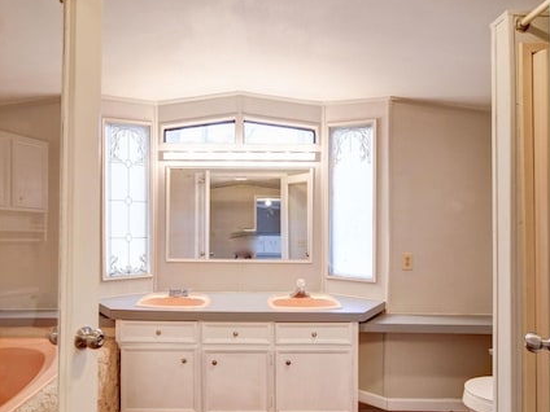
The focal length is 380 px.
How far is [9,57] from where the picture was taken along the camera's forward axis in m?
1.09

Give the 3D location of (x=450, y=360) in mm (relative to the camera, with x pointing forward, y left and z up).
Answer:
(2754, -1261, -1129)

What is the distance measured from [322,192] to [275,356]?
127cm

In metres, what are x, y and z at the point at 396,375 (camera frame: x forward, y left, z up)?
(2.73, -0.87, -1.24)

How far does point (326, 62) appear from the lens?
2.35 metres

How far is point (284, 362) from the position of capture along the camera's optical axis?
230 cm

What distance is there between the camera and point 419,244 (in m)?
2.83

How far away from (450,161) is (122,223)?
2.45 m

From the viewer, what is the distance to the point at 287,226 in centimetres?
288

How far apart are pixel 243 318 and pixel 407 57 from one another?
1810 millimetres

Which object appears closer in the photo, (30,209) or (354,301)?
(30,209)

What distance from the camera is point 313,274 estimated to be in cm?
288

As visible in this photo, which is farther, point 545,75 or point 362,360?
point 362,360

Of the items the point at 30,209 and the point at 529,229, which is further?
the point at 529,229

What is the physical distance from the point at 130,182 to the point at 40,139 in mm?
1709

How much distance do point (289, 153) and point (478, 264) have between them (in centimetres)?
160

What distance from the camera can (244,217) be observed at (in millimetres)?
2856

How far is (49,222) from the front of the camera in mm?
1022

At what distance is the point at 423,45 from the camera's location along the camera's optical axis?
2141mm

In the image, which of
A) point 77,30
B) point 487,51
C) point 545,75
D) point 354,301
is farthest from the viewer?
point 354,301

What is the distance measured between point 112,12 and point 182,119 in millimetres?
1175

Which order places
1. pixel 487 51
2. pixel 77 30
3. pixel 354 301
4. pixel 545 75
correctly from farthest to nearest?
pixel 354 301 → pixel 487 51 → pixel 545 75 → pixel 77 30

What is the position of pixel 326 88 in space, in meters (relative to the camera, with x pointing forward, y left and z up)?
(2.75, -0.35, 0.82)
